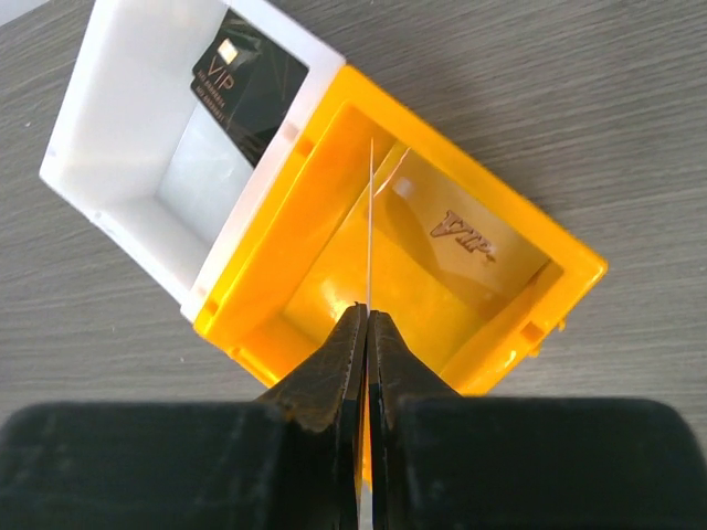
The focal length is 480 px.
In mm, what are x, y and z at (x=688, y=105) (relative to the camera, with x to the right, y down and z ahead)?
(145, -69, 199)

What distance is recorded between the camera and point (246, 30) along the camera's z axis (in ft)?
0.840

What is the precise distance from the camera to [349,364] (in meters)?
0.098

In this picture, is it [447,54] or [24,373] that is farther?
[24,373]

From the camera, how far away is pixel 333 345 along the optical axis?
0.111m

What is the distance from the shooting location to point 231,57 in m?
0.263

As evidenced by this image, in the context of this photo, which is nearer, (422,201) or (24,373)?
(422,201)

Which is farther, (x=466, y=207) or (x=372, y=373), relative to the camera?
(x=466, y=207)

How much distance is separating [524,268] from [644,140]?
7.8cm

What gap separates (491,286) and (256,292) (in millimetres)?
117

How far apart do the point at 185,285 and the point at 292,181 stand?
123mm

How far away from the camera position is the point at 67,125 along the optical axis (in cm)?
24.3

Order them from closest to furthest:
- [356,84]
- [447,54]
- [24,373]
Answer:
[356,84], [447,54], [24,373]

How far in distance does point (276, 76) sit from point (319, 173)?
0.268ft

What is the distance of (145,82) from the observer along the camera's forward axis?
26.2 centimetres

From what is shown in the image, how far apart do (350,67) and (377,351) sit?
115 mm

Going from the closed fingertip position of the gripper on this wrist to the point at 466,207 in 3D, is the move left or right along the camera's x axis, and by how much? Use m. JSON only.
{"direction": "right", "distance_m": 0.051}

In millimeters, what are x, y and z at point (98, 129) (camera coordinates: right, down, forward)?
(-135, -72, 259)

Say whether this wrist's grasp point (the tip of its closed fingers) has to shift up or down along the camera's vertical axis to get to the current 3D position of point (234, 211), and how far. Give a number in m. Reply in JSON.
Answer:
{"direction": "up", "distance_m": 0.041}

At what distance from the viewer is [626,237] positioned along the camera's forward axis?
219 millimetres

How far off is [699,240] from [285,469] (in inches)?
9.25

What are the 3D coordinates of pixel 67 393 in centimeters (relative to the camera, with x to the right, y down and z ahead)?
(-24.5, 11.1, 41.9)

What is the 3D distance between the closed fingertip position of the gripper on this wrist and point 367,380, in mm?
55

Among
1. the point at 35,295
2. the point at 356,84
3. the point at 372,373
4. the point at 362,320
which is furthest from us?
the point at 35,295

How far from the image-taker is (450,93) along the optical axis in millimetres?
239

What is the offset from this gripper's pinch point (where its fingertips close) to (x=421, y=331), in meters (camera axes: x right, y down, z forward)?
(0.034, 0.020, 0.117)

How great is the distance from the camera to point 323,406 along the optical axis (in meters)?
0.076
